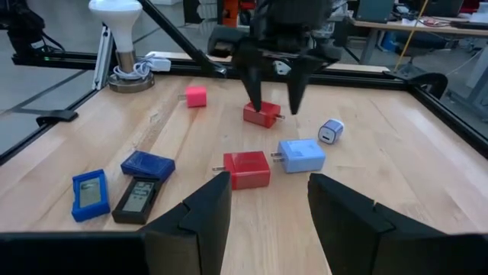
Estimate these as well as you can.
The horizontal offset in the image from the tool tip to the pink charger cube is 10.9 centimetres left.
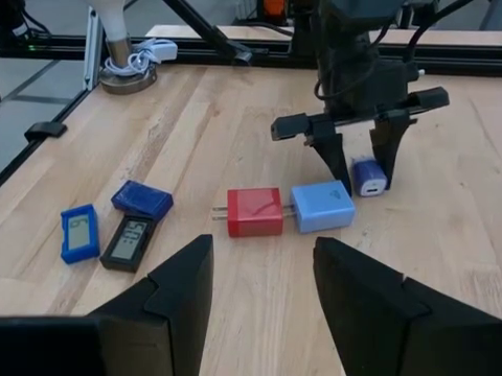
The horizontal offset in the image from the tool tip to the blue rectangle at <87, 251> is 15.3 centimetres left.
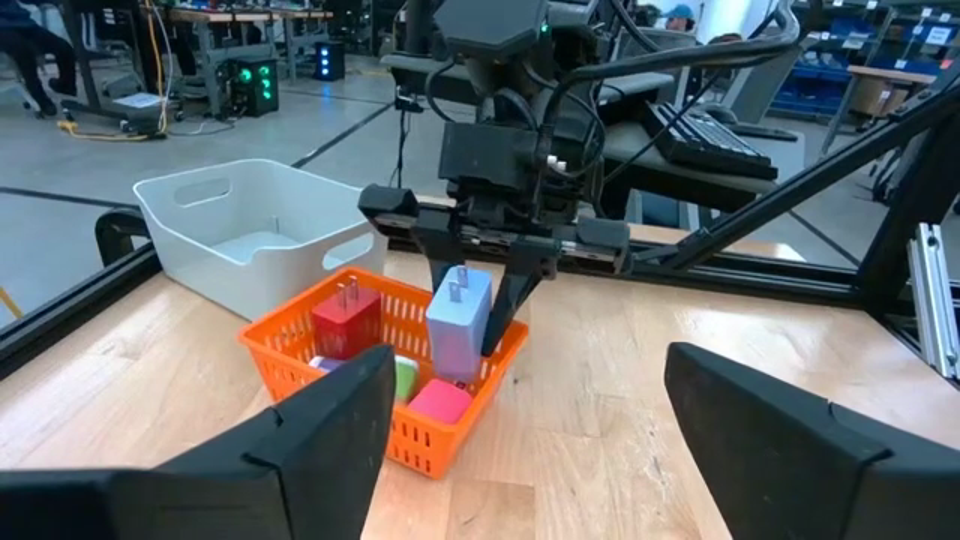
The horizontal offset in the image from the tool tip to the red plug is 10.3 centimetres left.
